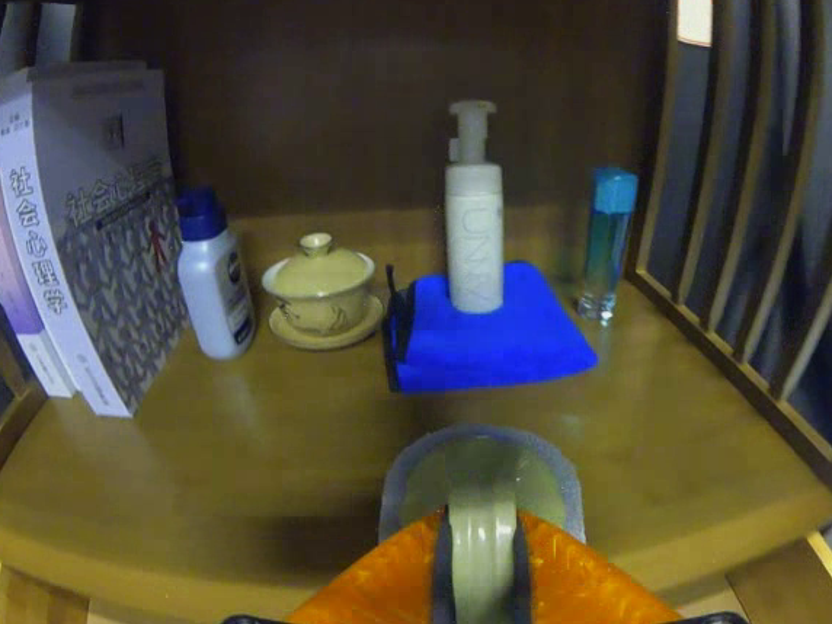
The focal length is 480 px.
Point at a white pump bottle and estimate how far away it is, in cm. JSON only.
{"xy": [472, 176], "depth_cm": 32.0}
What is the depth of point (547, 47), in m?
0.343
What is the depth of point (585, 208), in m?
0.437
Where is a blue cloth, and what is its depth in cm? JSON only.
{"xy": [504, 348], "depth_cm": 31.7}
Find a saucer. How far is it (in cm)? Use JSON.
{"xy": [361, 329], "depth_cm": 33.8}
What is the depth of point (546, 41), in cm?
33.9
